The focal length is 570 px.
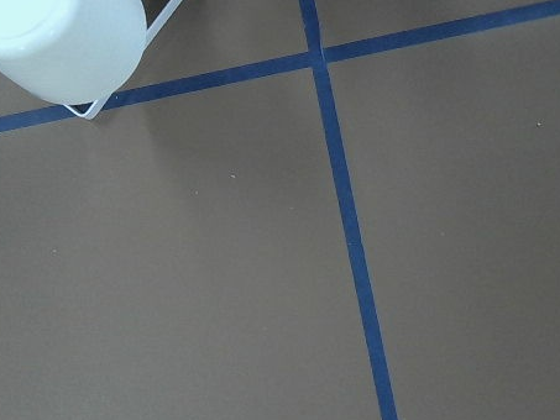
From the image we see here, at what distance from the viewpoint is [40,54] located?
8.38 inches

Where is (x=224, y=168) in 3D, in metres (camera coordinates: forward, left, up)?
(0.367, 0.036, 0.027)

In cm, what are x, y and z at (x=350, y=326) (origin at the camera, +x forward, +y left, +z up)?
(37.1, -4.4, -7.4)

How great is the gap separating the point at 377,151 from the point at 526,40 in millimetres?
114

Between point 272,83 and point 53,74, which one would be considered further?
point 272,83

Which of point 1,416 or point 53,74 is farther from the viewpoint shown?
point 1,416

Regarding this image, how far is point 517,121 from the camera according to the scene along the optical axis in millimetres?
367

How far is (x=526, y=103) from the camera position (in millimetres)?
367

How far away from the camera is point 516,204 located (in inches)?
14.53

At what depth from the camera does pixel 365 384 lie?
372 mm

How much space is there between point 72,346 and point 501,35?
0.337 metres

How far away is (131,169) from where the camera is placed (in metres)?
0.366

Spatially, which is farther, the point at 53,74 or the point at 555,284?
the point at 555,284

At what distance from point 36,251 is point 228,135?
0.147 meters

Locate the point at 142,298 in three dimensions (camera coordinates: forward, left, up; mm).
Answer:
(369, 89, -57)

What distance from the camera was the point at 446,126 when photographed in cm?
36.7

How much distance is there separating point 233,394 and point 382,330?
104 millimetres

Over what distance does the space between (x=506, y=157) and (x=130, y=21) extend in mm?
242

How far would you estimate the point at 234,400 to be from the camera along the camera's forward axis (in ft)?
1.220

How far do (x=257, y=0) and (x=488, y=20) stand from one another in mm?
145

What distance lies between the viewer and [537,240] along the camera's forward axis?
37.0cm
